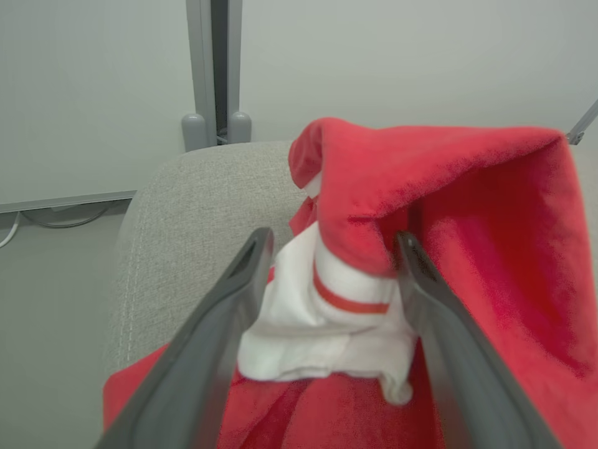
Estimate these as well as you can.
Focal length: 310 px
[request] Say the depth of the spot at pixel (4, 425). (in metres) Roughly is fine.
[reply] 0.42
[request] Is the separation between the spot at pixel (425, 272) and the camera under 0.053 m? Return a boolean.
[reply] False
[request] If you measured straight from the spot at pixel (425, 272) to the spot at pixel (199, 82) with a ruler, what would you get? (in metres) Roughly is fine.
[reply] 0.53
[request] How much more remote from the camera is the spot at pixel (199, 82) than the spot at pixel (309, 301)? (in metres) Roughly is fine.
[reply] 0.41
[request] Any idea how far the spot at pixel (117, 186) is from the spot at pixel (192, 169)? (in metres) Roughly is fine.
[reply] 0.40
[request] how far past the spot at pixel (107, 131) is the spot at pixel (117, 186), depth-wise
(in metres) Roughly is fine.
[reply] 0.08
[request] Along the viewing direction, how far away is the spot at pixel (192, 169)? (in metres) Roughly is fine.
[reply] 0.29
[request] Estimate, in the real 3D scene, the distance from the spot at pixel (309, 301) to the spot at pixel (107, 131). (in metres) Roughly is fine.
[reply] 0.56
